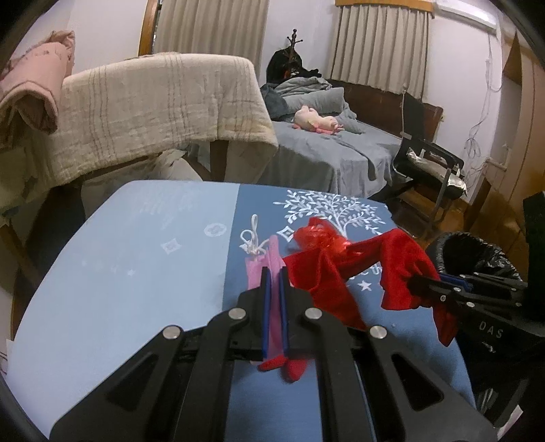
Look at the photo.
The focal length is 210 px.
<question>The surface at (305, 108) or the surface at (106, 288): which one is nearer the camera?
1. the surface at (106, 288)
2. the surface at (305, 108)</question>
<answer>1</answer>
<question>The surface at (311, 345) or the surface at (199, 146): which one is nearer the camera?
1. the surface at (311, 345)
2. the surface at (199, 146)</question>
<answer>1</answer>
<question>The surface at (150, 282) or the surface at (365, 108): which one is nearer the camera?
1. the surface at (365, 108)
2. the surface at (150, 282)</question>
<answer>2</answer>
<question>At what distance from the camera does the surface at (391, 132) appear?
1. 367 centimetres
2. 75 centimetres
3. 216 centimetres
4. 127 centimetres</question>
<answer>3</answer>
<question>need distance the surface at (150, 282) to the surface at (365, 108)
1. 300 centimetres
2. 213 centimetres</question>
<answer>1</answer>
